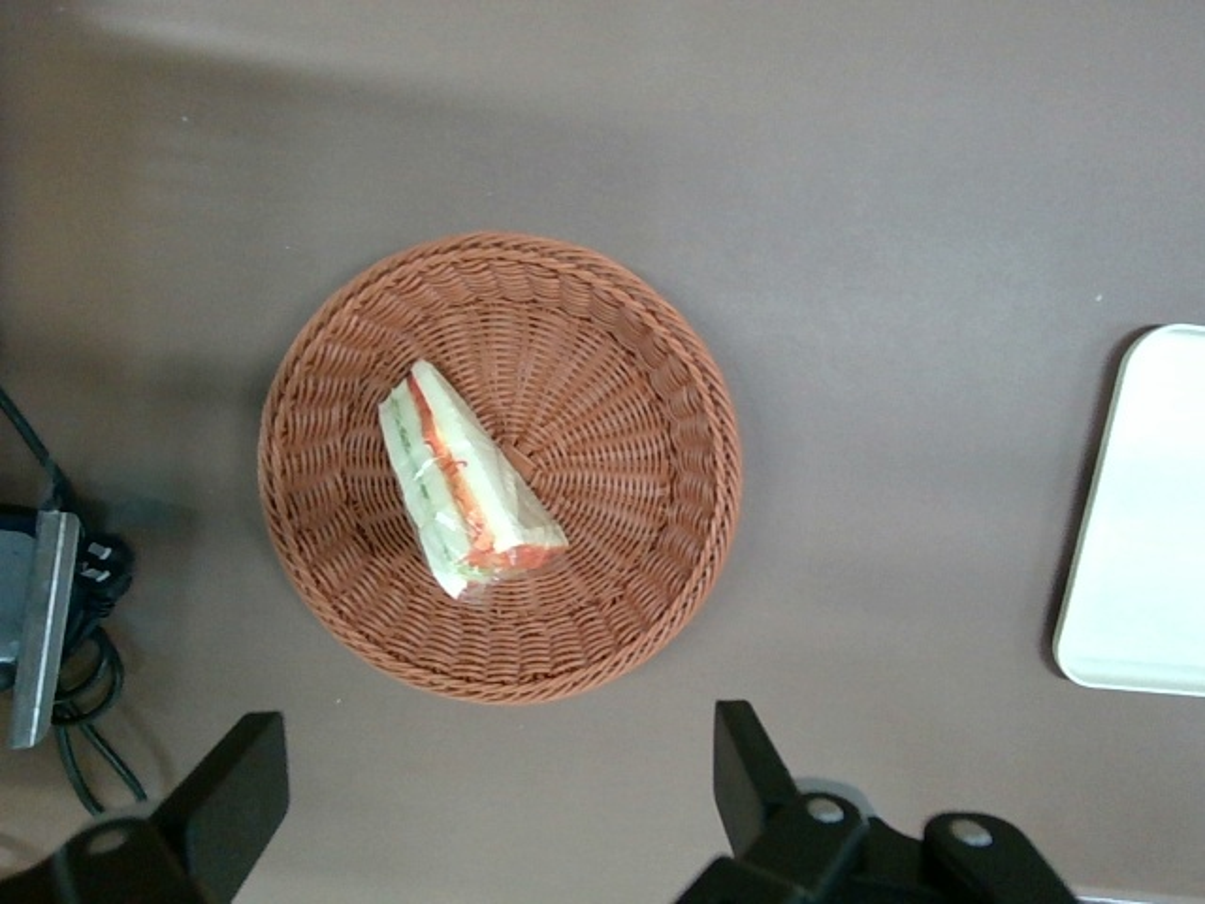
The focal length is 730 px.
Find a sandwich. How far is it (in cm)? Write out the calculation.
Pixel: (462, 481)
Opposite edges: (409, 517), (499, 449)
Span in the image = sqrt((499 - 409)^2 + (517 - 449)^2) = 113 px
Real span ≈ 6.3 cm
Depth = focal length * real span / span in the image = 730 * 6.3 / 113 = 40.7 cm
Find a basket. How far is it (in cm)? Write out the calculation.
Pixel: (622, 309)
Opposite edges: (258, 468), (740, 468)
Span in the image = 740 - 258 = 482 px
Real span ≈ 29.2 cm
Depth = focal length * real span / span in the image = 730 * 29.2 / 482 = 44.2 cm
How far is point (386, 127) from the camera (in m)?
0.456
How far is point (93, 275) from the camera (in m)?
0.468
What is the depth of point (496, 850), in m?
0.559
